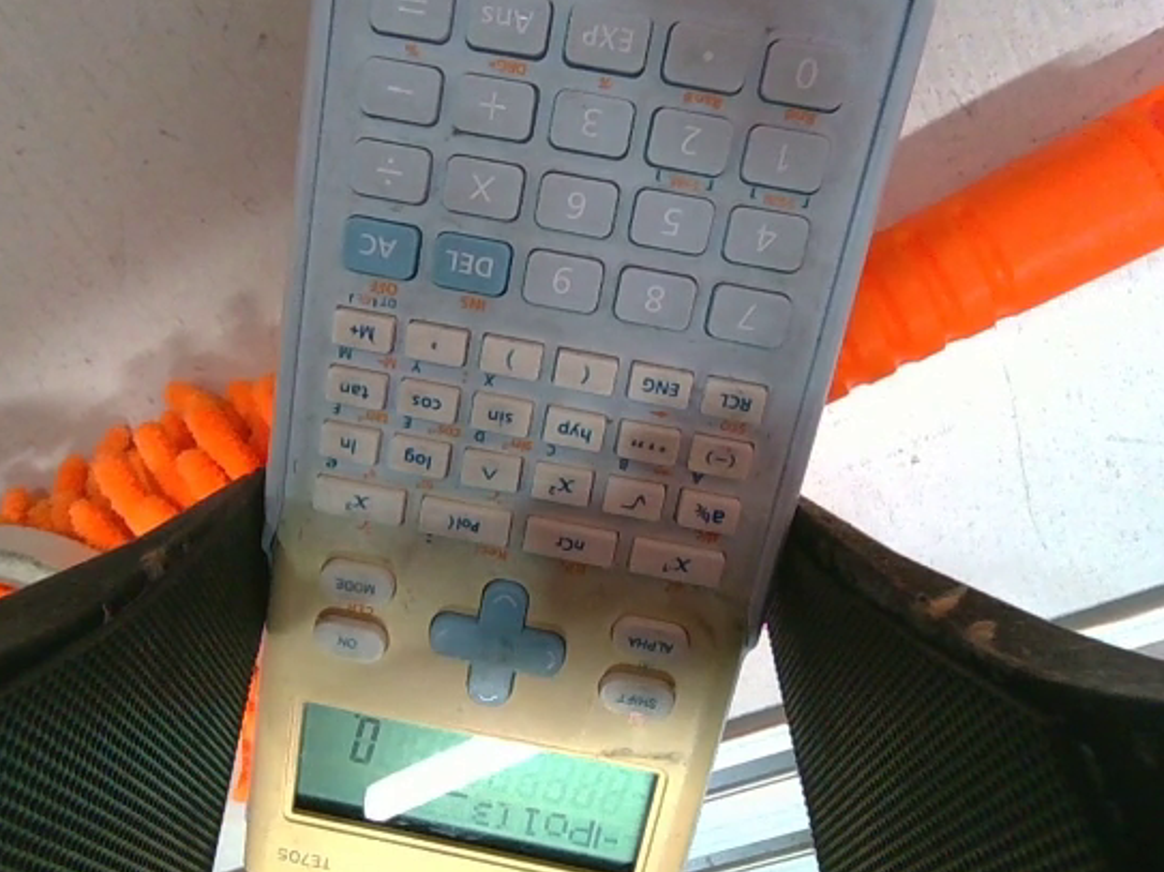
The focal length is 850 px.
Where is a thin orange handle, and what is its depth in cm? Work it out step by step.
Position in the image: (1126, 185)
Edge pixels: (995, 171), (1057, 293)
Size in pixels = sqrt((1057 - 995)^2 + (293 - 171)^2) = 137 px
True size: about 2.3 cm
Depth = focal length * true size / size in pixels = 850 * 2.3 / 137 = 14.3 cm
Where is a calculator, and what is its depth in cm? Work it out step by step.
Position in the image: (592, 163)
Edge pixels: (280, 382), (803, 466)
Size in pixels = sqrt((803 - 280)^2 + (466 - 382)^2) = 530 px
True size: about 7.6 cm
Depth = focal length * true size / size in pixels = 850 * 7.6 / 530 = 12.2 cm
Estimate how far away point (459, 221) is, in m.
0.115
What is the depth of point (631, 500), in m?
0.124
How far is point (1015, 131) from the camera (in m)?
0.155
